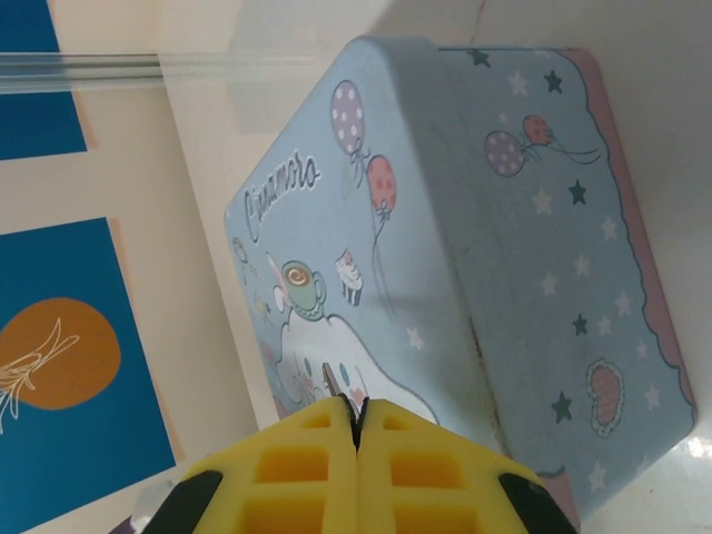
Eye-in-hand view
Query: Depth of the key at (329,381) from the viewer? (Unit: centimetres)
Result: 15.9 cm.
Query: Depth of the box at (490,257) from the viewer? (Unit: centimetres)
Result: 9.3 cm.
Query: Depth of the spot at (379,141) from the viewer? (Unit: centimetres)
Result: 9.7 cm.
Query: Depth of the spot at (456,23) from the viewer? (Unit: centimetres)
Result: 16.4 cm.
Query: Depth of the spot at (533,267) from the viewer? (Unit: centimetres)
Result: 9.9 cm.
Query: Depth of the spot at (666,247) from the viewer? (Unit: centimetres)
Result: 12.1 cm.
